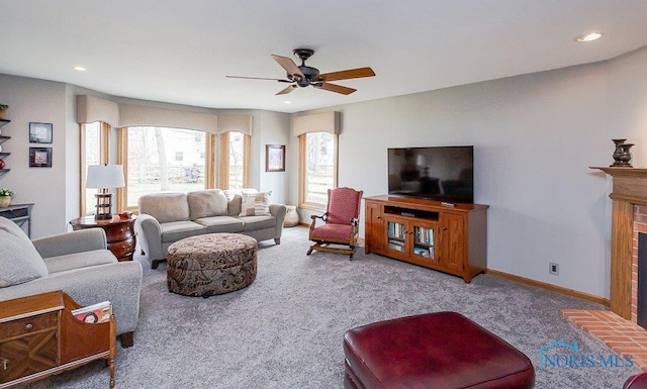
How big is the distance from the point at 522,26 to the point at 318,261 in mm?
3375

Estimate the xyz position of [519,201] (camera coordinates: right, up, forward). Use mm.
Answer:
(2233, -81, 3871)

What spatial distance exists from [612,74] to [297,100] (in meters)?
3.93

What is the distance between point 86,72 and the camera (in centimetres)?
391

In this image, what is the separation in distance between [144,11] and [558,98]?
12.7 ft

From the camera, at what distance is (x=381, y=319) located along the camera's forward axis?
290 cm

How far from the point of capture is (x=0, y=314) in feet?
5.54

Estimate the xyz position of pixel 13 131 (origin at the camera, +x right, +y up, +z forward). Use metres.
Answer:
(-3.74, 0.76, 4.09)

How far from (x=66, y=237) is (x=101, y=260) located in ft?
1.96

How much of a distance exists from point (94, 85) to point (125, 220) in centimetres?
209

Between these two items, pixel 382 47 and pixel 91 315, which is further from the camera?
pixel 382 47

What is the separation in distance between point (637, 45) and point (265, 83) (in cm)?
365

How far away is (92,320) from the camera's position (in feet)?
6.58

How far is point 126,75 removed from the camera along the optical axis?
158 inches

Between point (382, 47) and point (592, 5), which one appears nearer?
point (592, 5)

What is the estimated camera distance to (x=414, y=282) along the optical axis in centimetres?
382

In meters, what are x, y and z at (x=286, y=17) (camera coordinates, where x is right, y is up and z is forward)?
(-0.26, 1.24, 2.38)

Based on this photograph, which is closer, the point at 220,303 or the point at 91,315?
the point at 91,315

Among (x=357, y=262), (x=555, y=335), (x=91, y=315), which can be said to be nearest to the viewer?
(x=91, y=315)

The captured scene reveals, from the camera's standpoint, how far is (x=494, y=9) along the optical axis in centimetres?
221

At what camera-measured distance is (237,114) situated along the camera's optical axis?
6.38 meters

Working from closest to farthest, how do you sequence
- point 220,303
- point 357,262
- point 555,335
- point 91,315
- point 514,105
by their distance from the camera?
point 91,315
point 555,335
point 220,303
point 514,105
point 357,262

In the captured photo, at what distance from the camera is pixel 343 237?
15.6 feet
